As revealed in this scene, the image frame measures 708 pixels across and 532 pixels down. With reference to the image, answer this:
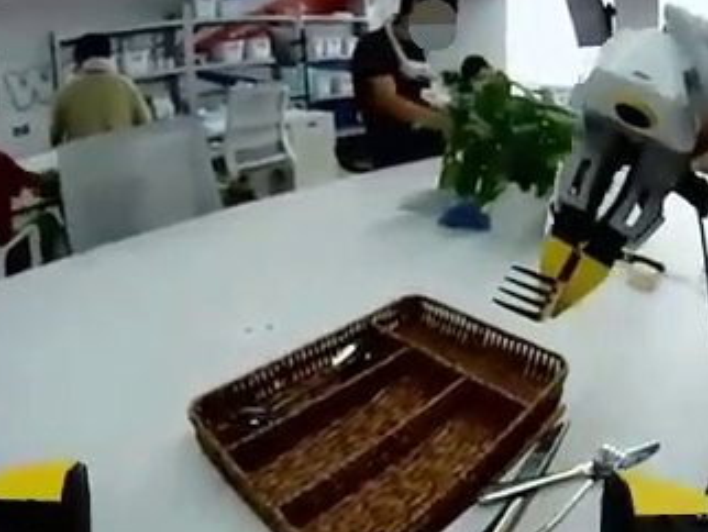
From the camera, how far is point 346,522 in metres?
0.365

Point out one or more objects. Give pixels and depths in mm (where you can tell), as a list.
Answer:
- potted plant (502,130): 828 mm
- fork (524,291)
- brown wicker tray (245,456): 420 mm
- white table (106,339): 644 mm

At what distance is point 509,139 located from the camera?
2.668ft

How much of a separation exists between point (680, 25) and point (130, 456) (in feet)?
1.962

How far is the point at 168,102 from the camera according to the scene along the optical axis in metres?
4.784

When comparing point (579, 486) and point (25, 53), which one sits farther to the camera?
point (25, 53)

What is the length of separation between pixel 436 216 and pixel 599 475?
0.786m

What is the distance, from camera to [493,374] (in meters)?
0.544

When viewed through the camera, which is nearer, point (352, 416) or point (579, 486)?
point (579, 486)

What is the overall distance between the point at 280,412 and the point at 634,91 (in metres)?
0.448

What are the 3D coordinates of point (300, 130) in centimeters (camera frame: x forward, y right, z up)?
(312.2, -37.4, 93.6)

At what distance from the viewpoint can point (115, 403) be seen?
1.678ft

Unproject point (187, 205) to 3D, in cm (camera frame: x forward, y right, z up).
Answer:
(126.7, -47.6, 17.1)

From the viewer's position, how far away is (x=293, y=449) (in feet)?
1.468

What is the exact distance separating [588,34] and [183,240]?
6.860ft

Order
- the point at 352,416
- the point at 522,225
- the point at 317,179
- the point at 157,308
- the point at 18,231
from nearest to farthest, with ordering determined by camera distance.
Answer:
1. the point at 352,416
2. the point at 157,308
3. the point at 522,225
4. the point at 18,231
5. the point at 317,179

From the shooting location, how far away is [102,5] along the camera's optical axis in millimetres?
4085

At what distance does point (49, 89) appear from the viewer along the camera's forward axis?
13.448 feet
